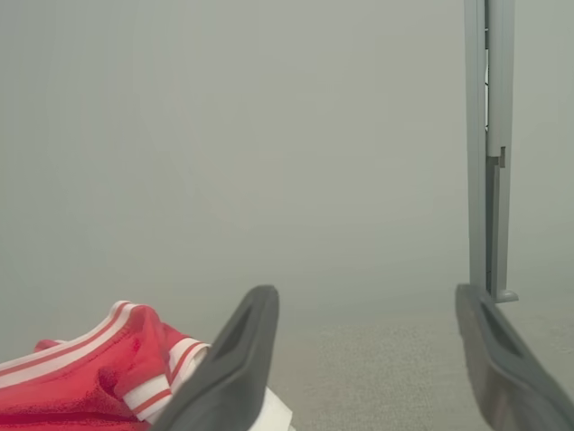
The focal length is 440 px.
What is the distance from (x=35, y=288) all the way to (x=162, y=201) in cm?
27.5

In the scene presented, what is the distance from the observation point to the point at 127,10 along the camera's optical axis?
688mm

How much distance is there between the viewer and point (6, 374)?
291mm

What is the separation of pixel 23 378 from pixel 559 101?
73.2cm

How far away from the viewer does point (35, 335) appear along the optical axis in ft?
2.752

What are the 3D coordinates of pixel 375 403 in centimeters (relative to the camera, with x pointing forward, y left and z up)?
(31.8, -6.6, -14.3)

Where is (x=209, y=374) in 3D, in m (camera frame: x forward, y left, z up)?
(0.080, 0.014, -0.028)

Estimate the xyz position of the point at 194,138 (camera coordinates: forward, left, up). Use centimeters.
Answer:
(72.1, 13.4, 11.5)

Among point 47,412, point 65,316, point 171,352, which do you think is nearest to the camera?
point 47,412

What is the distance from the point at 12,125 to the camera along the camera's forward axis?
0.747 m

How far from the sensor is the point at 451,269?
723 millimetres

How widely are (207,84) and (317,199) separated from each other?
23.1 cm

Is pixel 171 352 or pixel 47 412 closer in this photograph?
pixel 47 412

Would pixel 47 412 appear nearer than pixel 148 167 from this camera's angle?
Yes

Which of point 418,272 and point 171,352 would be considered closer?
point 171,352

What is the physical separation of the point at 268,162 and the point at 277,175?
0.92 inches

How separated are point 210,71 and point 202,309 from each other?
0.384m

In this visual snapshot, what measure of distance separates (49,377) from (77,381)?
39 millimetres

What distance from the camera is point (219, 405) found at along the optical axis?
74 mm

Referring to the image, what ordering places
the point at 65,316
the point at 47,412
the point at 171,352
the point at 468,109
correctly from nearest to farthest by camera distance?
the point at 47,412, the point at 171,352, the point at 468,109, the point at 65,316

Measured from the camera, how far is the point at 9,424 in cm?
25.5

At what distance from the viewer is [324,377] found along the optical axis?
1.218 ft

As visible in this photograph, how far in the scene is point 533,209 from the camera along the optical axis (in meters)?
0.682
